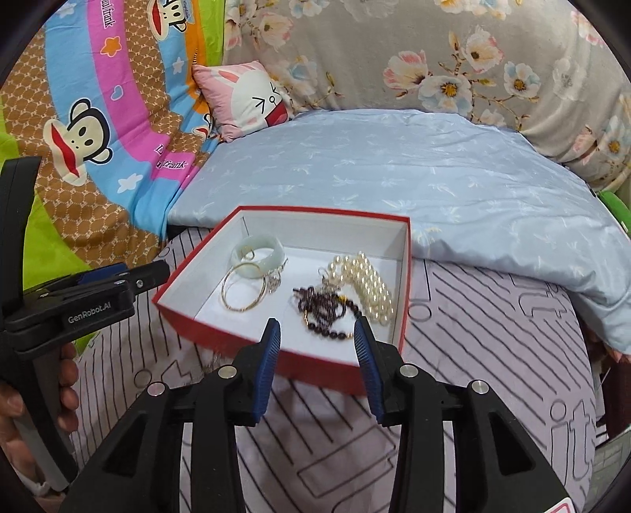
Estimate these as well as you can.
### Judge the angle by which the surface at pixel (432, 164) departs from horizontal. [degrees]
1

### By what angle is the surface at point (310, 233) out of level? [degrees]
86

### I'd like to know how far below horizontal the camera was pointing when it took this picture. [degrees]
41

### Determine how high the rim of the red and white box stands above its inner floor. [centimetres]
6.2

